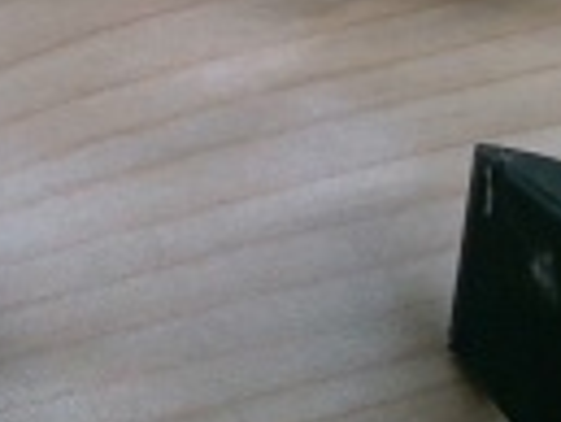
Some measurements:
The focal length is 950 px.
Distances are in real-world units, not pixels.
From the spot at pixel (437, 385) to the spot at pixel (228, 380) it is 0.9 inches.
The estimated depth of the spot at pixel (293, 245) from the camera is 4.6 inches.
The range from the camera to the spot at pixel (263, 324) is 4.4 inches.
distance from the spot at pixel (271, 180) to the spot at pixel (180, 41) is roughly 0.9 inches
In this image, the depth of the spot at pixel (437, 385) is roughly 4.4 inches.
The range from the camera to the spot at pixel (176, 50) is 5.0 inches.
